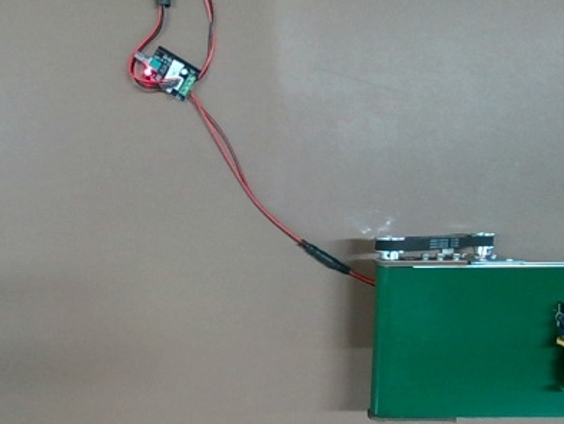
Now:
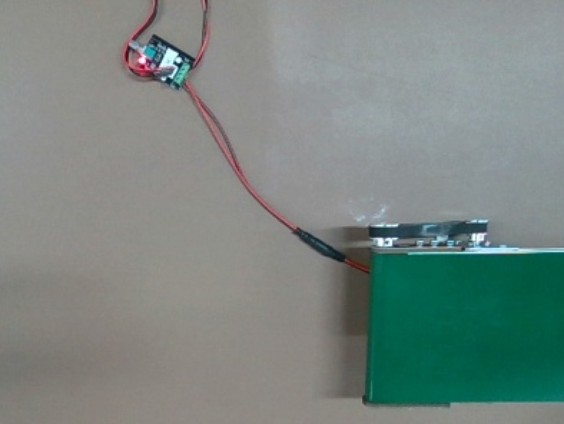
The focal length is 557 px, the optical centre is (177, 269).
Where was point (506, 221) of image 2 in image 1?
[512, 234]
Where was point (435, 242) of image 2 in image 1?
[441, 256]
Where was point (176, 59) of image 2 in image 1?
[182, 71]
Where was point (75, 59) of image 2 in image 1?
[80, 70]
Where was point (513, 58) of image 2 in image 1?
[519, 71]
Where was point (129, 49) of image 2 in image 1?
[135, 60]
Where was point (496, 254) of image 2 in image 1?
[501, 267]
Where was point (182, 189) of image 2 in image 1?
[187, 201]
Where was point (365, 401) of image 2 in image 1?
[371, 415]
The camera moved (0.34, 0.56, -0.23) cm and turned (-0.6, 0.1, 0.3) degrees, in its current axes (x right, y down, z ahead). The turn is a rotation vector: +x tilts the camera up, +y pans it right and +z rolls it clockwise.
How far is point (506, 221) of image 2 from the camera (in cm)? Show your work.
Same point in image 1: (512, 234)
Lens distortion: small
Corrected for the turn = (512, 234) rotated by (0.6, -0.1, -0.3) degrees = (511, 226)
Parallax in x = 511 - 506 = 5 px, too small to triangulate
Estimated depth ~ 57.5 cm
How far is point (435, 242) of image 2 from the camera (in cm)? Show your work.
Same point in image 1: (441, 256)
Lens distortion: small
Corrected for the turn = (441, 256) rotated by (0.6, -0.1, -0.3) degrees = (440, 249)
Parallax in y = 249 - 242 = 7 px, too small to triangulate
Estimated depth ~ 52.6 cm
